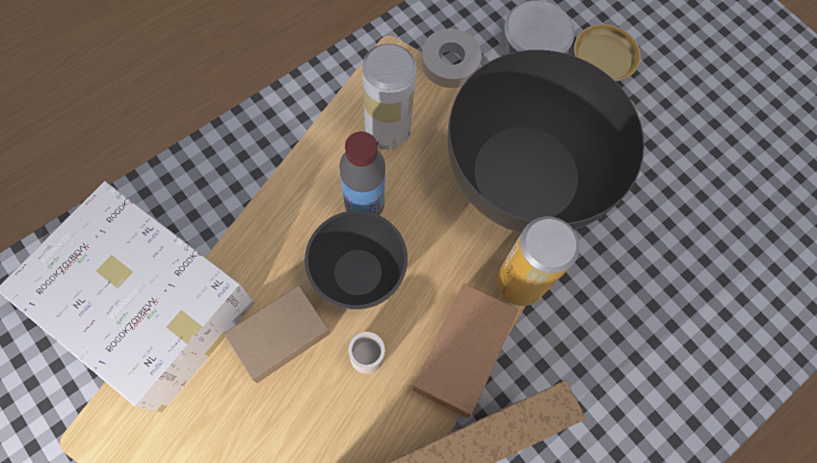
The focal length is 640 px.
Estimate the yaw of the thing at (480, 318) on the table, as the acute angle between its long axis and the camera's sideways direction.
64 deg.
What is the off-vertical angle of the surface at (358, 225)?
22 deg.
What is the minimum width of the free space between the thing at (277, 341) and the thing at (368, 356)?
0.03 m.
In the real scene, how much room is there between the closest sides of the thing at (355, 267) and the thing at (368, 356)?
0.02 m.
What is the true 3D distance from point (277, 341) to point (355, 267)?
0.11 m.
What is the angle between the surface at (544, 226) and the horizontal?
0 deg.
